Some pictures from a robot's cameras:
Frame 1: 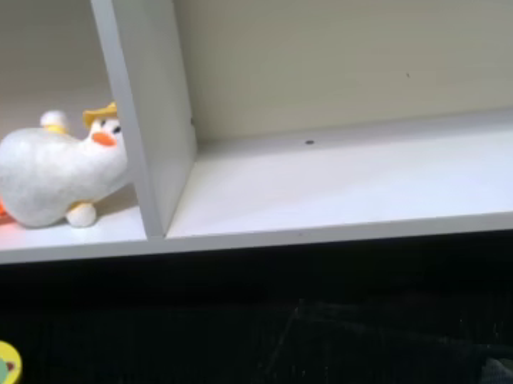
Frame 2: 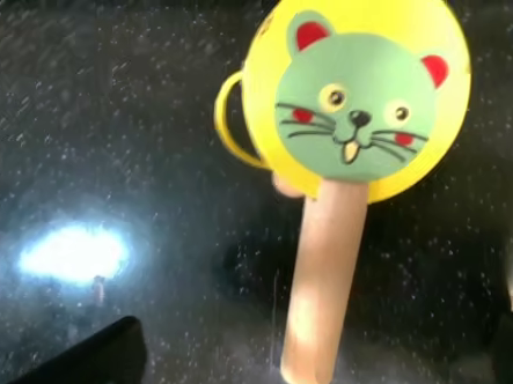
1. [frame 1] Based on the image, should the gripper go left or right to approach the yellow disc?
left
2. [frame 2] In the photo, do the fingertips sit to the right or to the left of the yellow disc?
left
